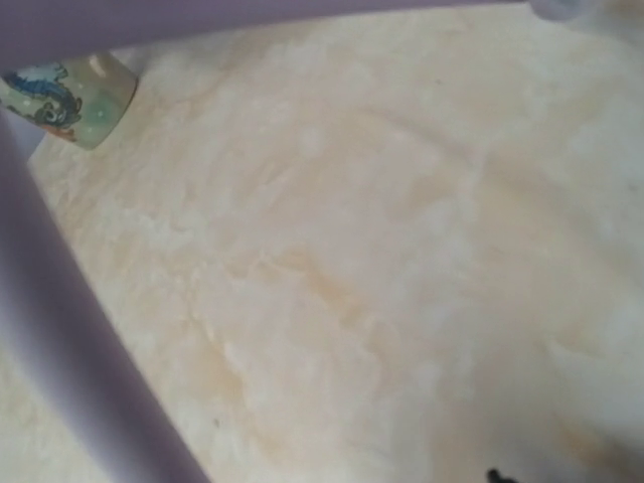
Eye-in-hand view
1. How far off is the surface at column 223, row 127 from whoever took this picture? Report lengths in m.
It's roughly 0.267 m from the lens.
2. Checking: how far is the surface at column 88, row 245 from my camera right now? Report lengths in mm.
It's about 312 mm away.
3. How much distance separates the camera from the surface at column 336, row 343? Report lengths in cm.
It's about 16.2 cm away.
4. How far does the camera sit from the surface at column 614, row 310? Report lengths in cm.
Its depth is about 11.5 cm.
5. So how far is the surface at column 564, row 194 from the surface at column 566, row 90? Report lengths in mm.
It's about 38 mm.
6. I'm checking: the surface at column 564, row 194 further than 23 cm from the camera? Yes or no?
no
